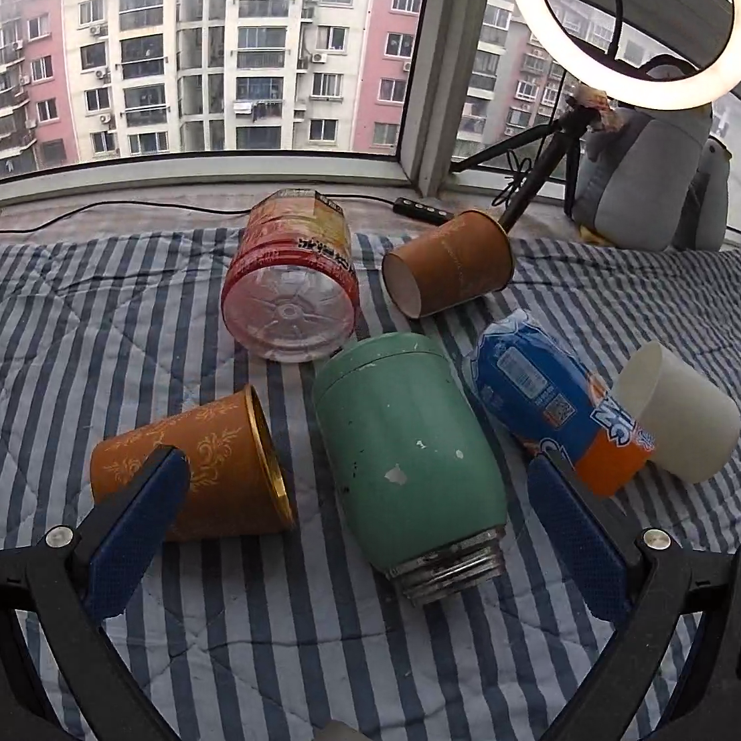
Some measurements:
At what distance from the camera does the green metal flask appear?
approx. 15.5 centimetres
Determine the physical width of the green metal flask.
approx. 7.2 centimetres
how wide the brown paper cup at <459, 262> is?
approx. 5.8 centimetres
What length does the brown paper cup at <459, 262> have?
approx. 10.3 centimetres
Measure the brown paper cup at <459, 262> to the green metal flask at <418, 485>, straight line.
approx. 17.9 centimetres
